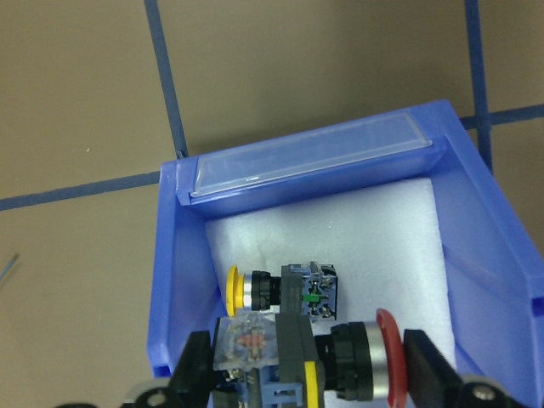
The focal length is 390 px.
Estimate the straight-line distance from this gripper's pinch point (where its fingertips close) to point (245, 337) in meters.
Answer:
0.03

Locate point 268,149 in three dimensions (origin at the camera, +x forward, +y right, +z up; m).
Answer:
(0.280, -0.005, 0.039)

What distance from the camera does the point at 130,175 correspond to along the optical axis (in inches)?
13.87

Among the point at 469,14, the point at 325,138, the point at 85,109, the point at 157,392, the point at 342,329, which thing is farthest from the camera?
the point at 85,109

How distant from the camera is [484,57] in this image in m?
0.32

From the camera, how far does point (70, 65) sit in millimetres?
344

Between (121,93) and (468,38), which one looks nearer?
(468,38)

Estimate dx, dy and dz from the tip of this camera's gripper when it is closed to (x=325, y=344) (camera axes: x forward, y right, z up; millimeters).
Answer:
(-7, 7, 3)

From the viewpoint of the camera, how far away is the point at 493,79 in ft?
1.05

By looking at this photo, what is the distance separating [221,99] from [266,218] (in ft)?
0.39

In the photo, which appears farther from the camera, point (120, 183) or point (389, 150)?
point (120, 183)

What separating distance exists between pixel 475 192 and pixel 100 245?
0.31 metres

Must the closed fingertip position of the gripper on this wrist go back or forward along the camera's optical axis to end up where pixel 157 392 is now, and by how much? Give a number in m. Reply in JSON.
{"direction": "back", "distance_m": 0.053}

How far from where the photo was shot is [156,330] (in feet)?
0.71

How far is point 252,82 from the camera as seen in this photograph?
1.111ft

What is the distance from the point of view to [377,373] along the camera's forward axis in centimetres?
14.2

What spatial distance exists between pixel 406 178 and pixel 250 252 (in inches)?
5.05

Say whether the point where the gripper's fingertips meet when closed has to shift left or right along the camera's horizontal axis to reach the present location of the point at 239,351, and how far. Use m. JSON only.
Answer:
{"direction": "left", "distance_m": 0.025}

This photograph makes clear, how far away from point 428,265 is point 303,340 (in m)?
0.17

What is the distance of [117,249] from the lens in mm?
361

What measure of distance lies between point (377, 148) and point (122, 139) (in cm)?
22.5

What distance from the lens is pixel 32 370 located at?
1.246 ft

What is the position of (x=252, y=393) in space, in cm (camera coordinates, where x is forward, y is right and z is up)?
(13.4, -0.8, -6.5)

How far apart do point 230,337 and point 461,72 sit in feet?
0.96

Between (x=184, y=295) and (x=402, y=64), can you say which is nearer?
(x=184, y=295)

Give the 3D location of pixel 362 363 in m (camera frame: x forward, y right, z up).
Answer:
(0.145, 0.032, -0.059)

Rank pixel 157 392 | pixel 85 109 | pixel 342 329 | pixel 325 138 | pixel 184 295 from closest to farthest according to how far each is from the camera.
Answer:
pixel 157 392, pixel 342 329, pixel 184 295, pixel 325 138, pixel 85 109
